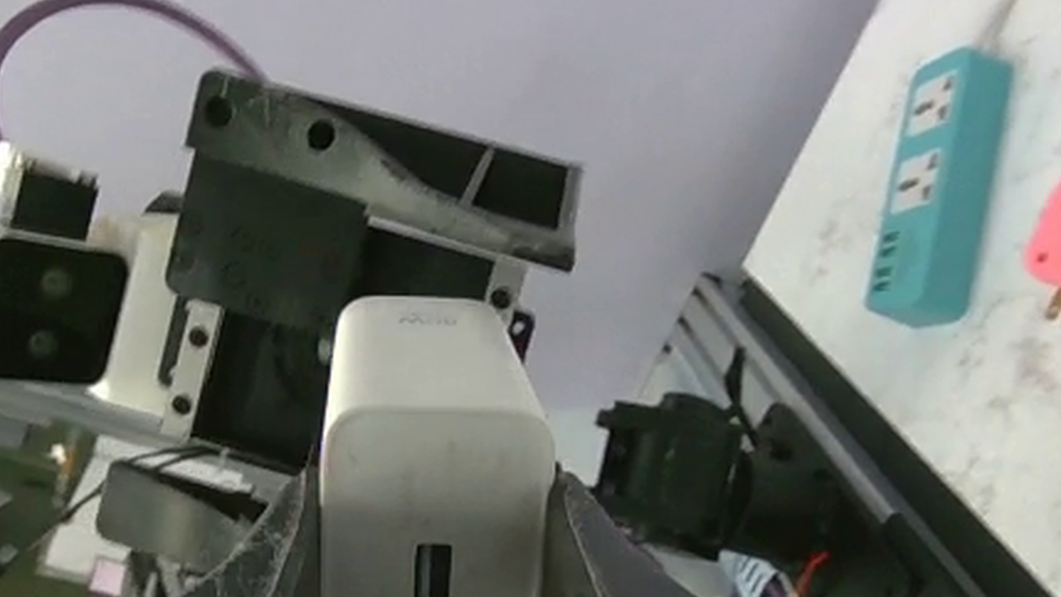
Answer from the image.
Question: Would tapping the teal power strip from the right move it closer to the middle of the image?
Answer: yes

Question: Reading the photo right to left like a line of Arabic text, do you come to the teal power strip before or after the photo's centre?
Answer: before

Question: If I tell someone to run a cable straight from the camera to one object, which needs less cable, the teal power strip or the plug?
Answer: the plug

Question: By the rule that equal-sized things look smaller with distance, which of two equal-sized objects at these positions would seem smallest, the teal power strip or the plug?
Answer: the teal power strip

